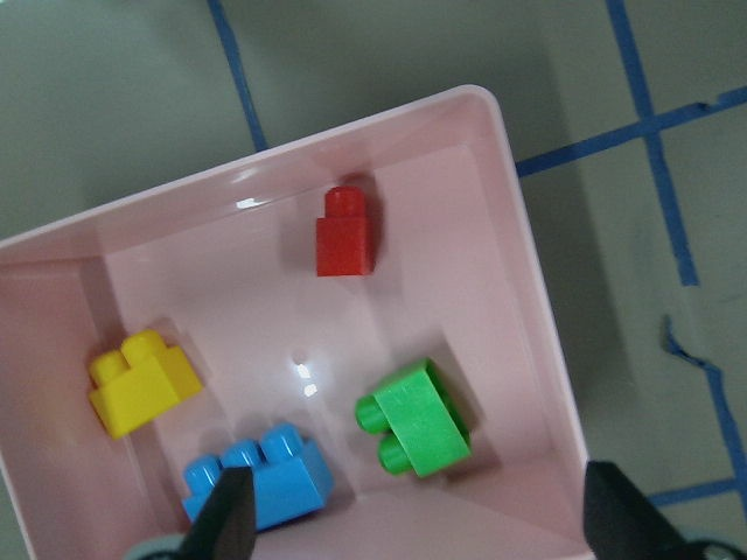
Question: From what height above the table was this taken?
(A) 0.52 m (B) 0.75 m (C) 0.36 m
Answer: C

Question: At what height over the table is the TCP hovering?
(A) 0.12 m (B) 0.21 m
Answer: B

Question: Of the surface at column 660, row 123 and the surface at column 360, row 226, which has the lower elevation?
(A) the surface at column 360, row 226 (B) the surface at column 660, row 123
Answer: B

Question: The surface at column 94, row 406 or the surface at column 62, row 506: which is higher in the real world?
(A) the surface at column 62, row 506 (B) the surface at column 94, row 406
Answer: A

